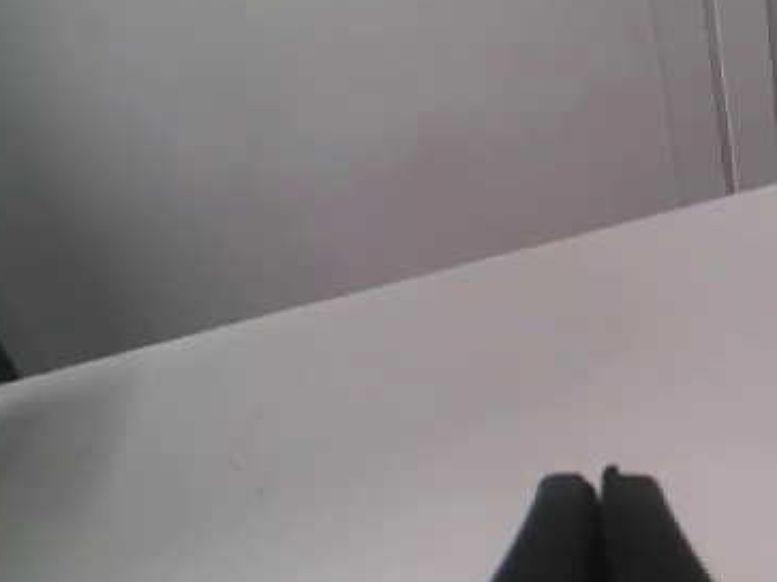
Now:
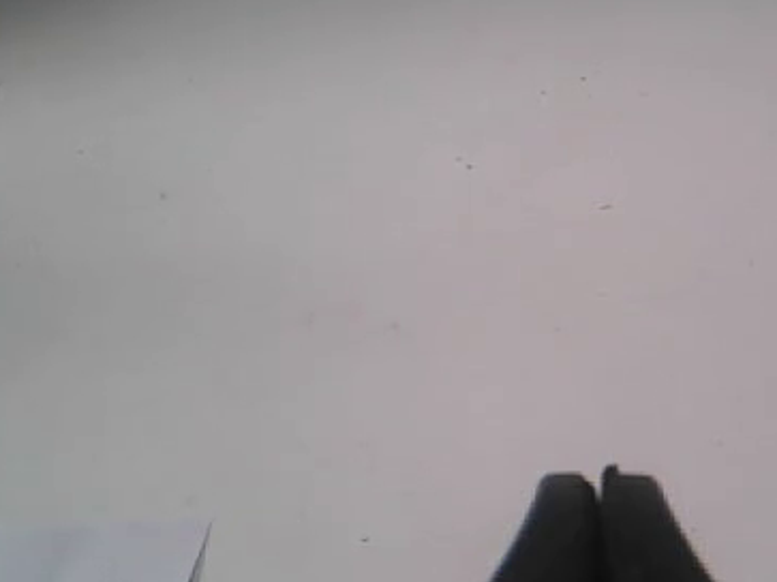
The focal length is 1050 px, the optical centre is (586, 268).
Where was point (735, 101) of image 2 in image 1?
out of view
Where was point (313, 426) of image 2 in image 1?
out of view
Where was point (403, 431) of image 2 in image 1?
out of view
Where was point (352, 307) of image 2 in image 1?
out of view
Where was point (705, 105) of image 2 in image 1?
out of view
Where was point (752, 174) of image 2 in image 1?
out of view
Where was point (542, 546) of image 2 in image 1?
on the gripper
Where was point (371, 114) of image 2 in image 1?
out of view
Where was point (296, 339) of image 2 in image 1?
out of view
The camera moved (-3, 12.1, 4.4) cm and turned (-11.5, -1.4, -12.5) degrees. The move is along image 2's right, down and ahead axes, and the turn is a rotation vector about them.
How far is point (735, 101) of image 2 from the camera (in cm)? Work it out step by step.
Match in image 1: out of view, so can't triangulate
Estimated depth ≈ 41.5 cm
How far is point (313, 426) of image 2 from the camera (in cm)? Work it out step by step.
Match in image 1: out of view, so can't triangulate
Estimated depth ≈ 29.6 cm
